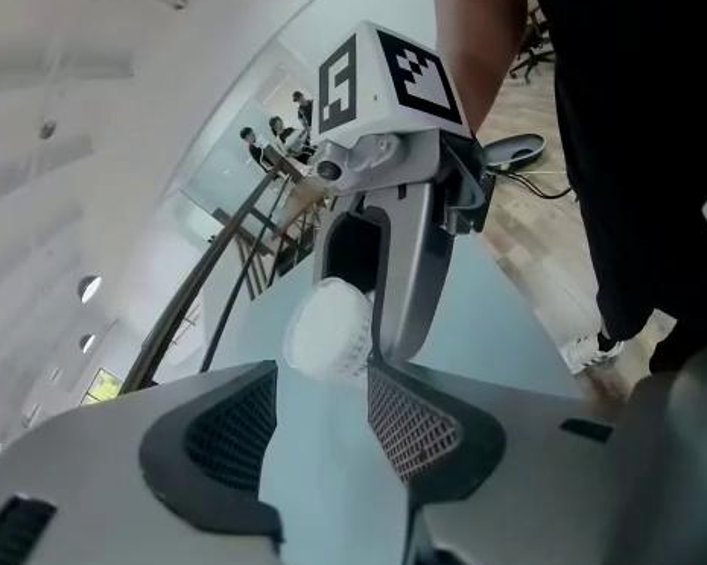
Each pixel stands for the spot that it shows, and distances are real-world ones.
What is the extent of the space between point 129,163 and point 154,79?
4.545ft

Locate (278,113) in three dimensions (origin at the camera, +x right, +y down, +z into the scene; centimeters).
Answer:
(-154.8, -364.6, 396.0)

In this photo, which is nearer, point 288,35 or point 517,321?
point 517,321

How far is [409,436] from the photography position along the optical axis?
83mm

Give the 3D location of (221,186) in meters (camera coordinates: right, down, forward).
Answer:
(-3.070, -2.204, 4.495)

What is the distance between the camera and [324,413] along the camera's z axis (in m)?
0.387

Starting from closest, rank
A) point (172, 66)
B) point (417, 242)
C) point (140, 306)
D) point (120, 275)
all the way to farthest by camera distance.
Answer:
point (417, 242) → point (172, 66) → point (120, 275) → point (140, 306)

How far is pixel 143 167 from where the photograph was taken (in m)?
2.425

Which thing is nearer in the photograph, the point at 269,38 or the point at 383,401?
the point at 383,401

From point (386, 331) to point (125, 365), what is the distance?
8029 mm

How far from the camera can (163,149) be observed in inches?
93.23

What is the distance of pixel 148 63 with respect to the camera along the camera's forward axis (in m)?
1.488

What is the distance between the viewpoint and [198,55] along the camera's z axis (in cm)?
169.3

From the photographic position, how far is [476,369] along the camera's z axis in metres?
0.280

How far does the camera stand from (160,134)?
7.241 ft

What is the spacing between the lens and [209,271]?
1009 mm

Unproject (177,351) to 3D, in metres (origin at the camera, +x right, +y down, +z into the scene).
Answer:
(-4.723, 2.078, 5.225)

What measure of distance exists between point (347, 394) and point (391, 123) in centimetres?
39.3

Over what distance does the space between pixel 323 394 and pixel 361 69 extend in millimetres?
459

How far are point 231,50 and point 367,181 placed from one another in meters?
3.695

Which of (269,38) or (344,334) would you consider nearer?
(344,334)

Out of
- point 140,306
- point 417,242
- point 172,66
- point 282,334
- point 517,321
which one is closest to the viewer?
point 417,242

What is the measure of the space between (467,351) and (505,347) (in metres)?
0.050
